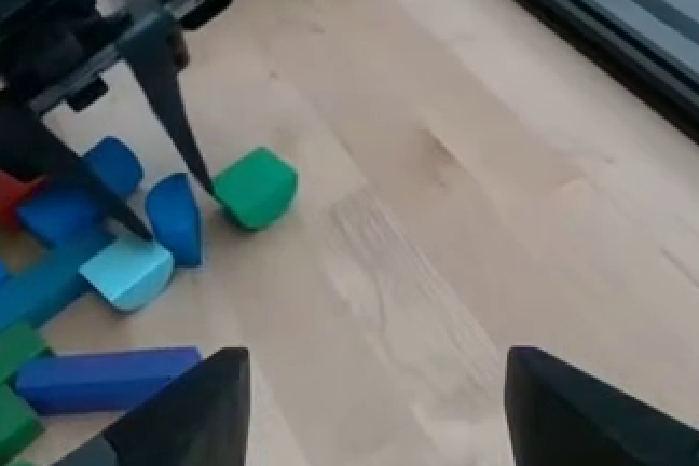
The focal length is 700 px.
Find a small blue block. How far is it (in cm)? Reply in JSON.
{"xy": [100, 380], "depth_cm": 28.3}
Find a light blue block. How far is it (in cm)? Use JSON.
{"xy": [128, 270], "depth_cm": 32.4}
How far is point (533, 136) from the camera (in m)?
0.374
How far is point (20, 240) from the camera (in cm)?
36.7
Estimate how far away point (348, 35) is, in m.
0.451
